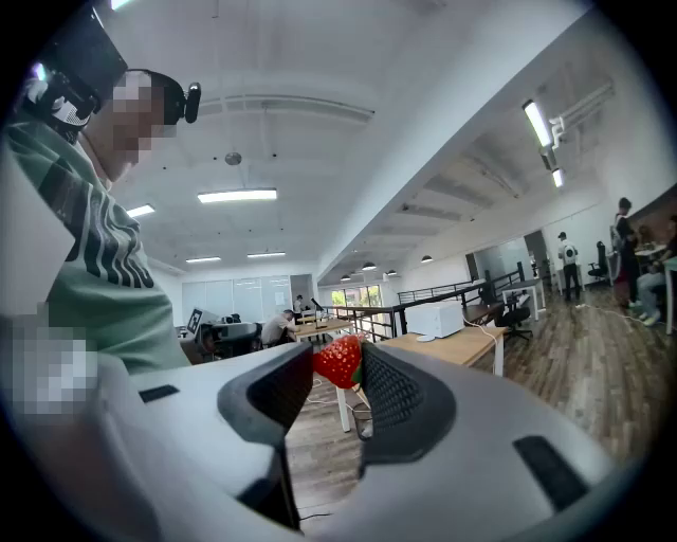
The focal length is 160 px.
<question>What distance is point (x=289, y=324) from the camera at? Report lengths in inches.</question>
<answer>101 in</answer>
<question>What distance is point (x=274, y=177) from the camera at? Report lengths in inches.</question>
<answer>111 in</answer>
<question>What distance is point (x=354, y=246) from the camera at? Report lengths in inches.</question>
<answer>119 in</answer>
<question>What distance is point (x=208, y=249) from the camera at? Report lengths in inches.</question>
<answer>196 in</answer>
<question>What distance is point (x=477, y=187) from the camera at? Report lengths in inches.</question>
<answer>140 in</answer>
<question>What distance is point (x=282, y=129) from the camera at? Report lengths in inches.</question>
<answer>73 in</answer>
